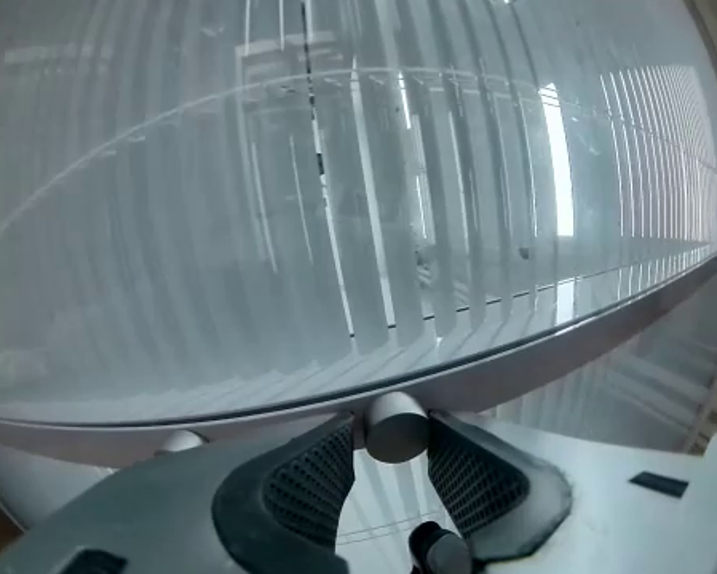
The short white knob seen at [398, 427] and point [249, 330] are 8.8 centimeters apart.
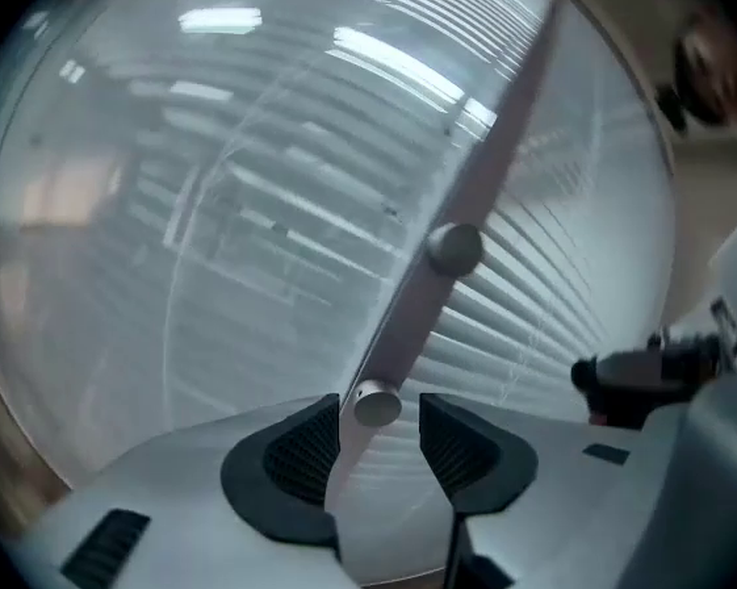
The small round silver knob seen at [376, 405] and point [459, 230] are 10.7 centimeters apart.
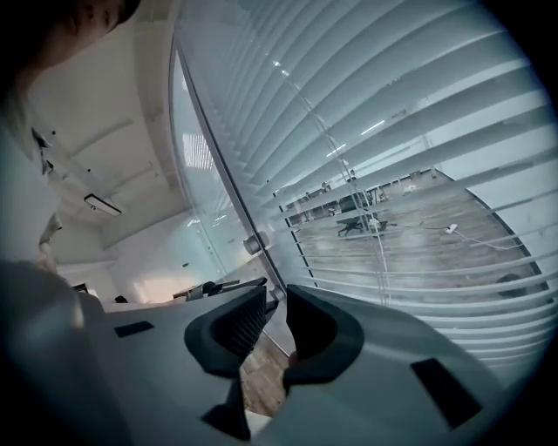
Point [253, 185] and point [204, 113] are 19.2 centimeters apart.
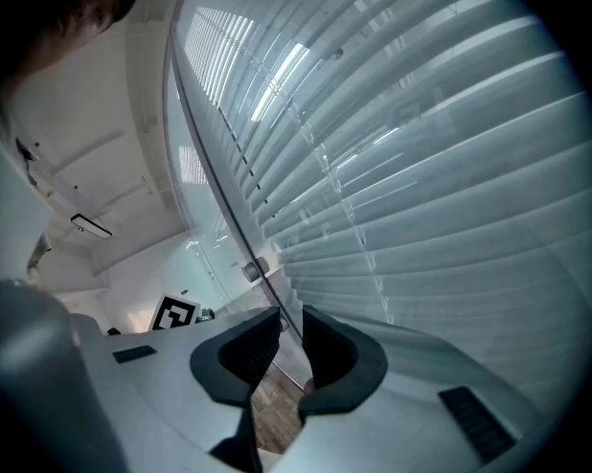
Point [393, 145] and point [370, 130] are 1.6 centimeters apart.
